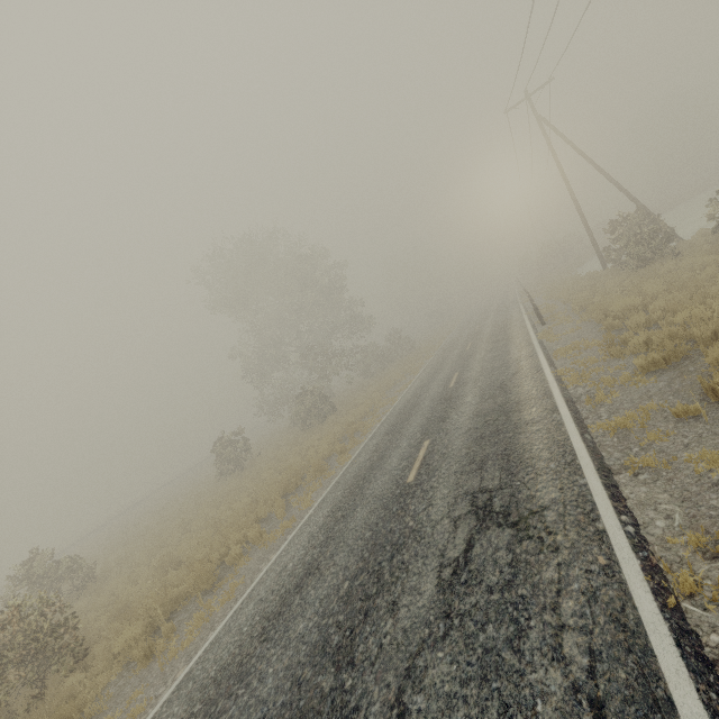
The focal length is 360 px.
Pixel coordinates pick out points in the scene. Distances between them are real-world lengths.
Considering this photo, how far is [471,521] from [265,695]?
3.70 m

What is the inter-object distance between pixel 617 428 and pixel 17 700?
49.3ft

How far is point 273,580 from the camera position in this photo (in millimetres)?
7684

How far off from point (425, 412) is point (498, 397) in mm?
3230

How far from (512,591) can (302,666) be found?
2969mm

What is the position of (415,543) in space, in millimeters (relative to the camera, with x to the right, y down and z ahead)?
(941, 3110, 6086)

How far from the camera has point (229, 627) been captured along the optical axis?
690 cm

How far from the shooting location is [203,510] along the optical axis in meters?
17.7

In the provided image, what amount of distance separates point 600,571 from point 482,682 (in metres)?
1.74

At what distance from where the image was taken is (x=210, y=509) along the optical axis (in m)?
16.9

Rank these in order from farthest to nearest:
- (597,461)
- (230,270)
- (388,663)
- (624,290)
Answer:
(230,270)
(624,290)
(597,461)
(388,663)

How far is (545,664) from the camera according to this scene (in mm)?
3334

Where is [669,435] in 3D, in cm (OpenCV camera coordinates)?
(488, 120, 567)

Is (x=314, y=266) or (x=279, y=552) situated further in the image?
(x=314, y=266)

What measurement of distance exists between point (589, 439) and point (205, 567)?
9.78 metres

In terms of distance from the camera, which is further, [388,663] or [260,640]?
[260,640]

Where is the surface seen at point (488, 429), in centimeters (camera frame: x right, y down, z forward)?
(322, 176, 900)

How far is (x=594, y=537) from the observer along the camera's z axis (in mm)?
4414

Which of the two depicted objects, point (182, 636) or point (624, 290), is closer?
point (182, 636)

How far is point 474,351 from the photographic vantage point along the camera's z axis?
2011 cm

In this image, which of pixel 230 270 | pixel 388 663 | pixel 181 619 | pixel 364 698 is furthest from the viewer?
pixel 230 270

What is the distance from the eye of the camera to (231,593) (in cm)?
852
